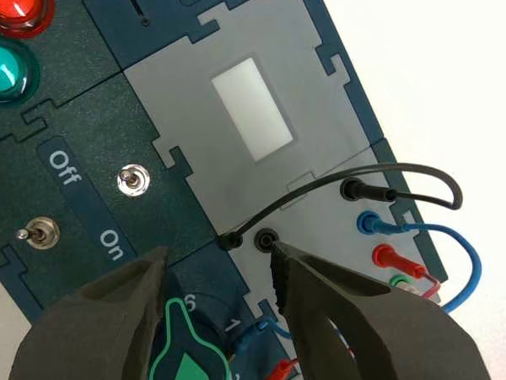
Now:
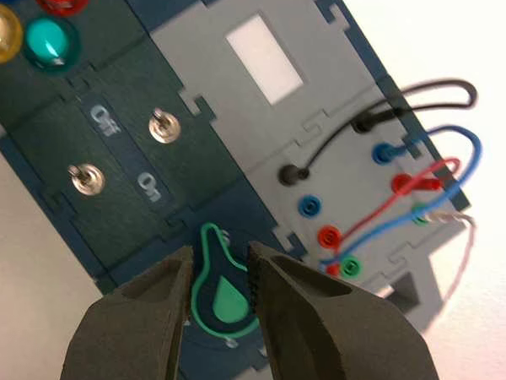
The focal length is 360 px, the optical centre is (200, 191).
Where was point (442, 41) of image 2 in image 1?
[441, 91]
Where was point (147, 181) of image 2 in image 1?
[109, 237]
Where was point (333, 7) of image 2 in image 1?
[335, 57]
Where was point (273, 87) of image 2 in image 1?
[259, 140]
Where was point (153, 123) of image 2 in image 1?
[121, 174]
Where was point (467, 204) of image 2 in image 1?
[445, 277]
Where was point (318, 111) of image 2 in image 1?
[305, 172]
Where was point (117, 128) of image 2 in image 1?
[78, 177]
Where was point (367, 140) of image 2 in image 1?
[353, 207]
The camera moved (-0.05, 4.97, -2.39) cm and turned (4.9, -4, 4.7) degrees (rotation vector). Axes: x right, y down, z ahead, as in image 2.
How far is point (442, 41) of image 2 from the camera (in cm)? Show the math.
Same point in image 1: (441, 91)
Lens distortion: small
Corrected for the turn = (441, 91) rotated by (-4.9, 4, -4.7) degrees = (465, 99)
Shift in y = 99 - 41 = 58 px
Pixels from centre = 99 - 191 = -92 px
Depth = (focal length × move down - pixels from centre × move ahead) / shift = (360 × 4.97 - (-92) × (-2.39)) / 58 = (1789.2 - 219.88) / 58 = 1569.32 / 58 = 27.1 cm
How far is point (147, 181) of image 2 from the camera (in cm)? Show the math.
Same point in image 1: (109, 237)
Lens distortion: small
Corrected for the turn = (109, 237) rotated by (-4.9, 4, -4.7) degrees = (139, 274)
Shift in y = 274 - 181 = 93 px
Pixels from centre = 274 - 191 = 83 px
Depth = (focal length × move down - pixels from centre × move ahead) / shift = (360 × 4.97 - 83 × (-2.39)) / 93 = (1789.2 - (-198.37)) / 93 = 1987.57 / 93 = 21.4 cm
